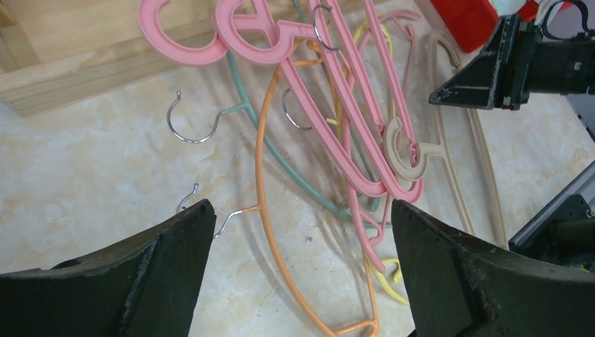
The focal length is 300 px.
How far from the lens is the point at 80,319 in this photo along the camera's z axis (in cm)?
6.0

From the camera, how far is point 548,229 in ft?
1.540

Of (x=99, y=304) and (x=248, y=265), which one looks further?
(x=248, y=265)

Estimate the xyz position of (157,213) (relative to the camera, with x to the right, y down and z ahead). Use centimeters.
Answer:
(-15.2, 4.7, 31.6)

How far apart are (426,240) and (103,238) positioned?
0.308m

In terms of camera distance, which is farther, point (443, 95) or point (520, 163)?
point (520, 163)

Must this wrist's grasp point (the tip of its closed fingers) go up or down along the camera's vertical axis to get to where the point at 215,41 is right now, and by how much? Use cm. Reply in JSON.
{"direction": "up", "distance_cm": 13.5}

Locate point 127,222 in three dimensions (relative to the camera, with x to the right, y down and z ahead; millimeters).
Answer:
(-178, 54, 305)

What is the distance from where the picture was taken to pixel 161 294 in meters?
0.093

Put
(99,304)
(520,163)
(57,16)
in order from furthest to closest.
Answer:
(520,163), (57,16), (99,304)

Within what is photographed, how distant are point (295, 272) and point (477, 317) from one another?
28.6 centimetres

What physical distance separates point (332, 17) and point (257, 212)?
246 millimetres

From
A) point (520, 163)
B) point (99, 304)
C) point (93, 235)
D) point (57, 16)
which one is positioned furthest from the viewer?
point (520, 163)

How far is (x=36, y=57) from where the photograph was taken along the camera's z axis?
1.014ft

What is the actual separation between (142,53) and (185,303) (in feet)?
0.907

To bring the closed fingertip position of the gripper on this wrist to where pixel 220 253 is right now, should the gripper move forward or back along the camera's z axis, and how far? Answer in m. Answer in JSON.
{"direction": "forward", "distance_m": 0.176}

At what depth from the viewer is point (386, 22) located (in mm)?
480

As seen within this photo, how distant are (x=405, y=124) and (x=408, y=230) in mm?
284

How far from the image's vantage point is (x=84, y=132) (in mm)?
312

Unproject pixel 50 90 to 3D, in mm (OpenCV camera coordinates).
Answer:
(-237, -73, 282)

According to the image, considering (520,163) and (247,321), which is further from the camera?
(520,163)

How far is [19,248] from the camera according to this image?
27.4cm

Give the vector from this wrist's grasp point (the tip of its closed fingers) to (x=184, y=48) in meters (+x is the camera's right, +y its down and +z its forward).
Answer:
(-0.101, -0.122, 0.109)

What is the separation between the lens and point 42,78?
0.869 feet

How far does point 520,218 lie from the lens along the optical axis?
1.548 feet

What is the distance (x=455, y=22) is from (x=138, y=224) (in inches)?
21.88

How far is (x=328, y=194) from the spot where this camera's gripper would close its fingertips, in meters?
0.234
